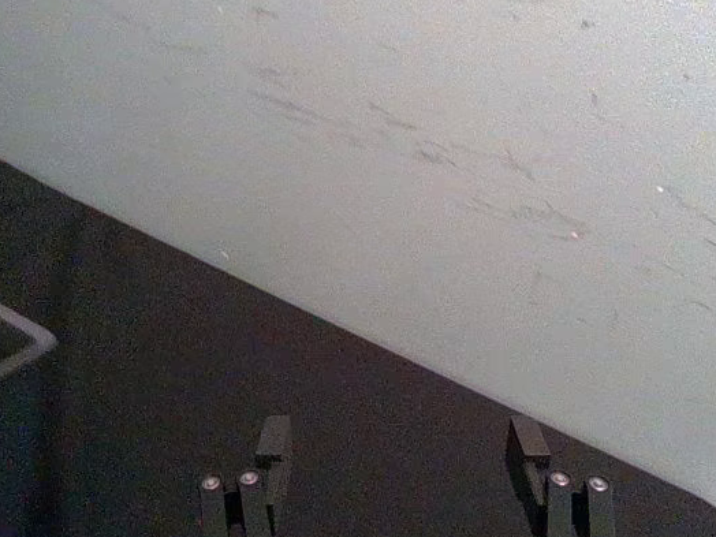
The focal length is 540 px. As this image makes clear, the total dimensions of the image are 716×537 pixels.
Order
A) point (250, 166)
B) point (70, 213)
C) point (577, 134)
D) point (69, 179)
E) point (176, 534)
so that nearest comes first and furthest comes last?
1. point (176, 534)
2. point (577, 134)
3. point (250, 166)
4. point (70, 213)
5. point (69, 179)

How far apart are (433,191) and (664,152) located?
160mm

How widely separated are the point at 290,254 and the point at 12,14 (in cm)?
32.6

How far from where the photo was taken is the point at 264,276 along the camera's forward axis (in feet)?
1.599

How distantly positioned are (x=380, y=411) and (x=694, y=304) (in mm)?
239

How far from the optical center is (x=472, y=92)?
0.376 metres

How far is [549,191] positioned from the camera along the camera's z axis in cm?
38.3

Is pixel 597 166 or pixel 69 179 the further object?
pixel 69 179

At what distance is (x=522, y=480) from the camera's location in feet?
0.470

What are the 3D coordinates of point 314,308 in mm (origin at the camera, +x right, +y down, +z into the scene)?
(-38, 35, 481)

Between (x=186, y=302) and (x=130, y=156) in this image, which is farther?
(x=130, y=156)

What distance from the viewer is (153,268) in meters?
0.457

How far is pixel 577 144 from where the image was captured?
0.366m

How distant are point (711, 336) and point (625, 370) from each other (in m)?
0.065

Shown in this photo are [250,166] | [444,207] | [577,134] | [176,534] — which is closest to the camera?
[176,534]

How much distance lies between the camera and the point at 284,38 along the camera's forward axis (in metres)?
0.408

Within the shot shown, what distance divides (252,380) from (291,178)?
0.168m

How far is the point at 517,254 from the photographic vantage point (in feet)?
1.334

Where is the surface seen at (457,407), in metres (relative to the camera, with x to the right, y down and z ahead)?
(0.078, 0.110, 0.422)

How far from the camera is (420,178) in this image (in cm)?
41.0

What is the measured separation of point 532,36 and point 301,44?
0.168 metres

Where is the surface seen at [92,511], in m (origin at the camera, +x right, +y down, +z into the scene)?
(-0.130, 0.119, 0.267)

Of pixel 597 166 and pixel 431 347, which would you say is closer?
pixel 597 166
